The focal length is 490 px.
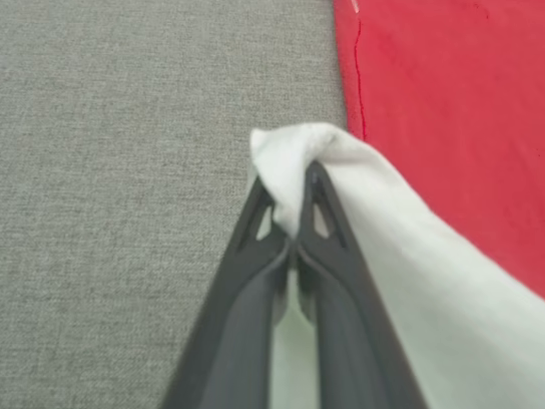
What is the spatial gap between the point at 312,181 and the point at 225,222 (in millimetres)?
97

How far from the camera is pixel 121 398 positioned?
0.15 m

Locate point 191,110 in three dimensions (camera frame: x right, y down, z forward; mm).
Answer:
(-37, -43, 219)

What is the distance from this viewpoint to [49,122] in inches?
8.18

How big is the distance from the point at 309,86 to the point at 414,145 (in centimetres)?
5.9

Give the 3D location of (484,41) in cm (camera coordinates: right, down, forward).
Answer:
(12.4, -9.5, 27.5)

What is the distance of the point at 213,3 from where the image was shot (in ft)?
0.93

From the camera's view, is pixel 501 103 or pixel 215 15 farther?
pixel 215 15

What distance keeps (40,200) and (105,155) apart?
0.03 meters

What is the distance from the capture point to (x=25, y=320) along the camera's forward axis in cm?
16.0

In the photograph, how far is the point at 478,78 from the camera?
0.824 ft

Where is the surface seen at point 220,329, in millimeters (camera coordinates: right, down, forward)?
(-7, 16, 67)

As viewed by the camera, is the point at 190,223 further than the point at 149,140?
No

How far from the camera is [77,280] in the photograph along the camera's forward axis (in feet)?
0.55

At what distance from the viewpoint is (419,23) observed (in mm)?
280

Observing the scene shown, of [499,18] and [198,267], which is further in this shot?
[499,18]

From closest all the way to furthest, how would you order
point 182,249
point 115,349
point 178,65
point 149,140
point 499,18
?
point 115,349 < point 182,249 < point 149,140 < point 178,65 < point 499,18

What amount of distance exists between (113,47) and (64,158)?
0.08m

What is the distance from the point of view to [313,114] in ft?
0.73

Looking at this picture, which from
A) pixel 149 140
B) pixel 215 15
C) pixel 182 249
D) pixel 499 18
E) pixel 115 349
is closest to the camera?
pixel 115 349

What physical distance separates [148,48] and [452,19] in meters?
0.18

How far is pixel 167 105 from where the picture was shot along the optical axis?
219 mm

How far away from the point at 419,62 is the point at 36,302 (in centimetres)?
20.8
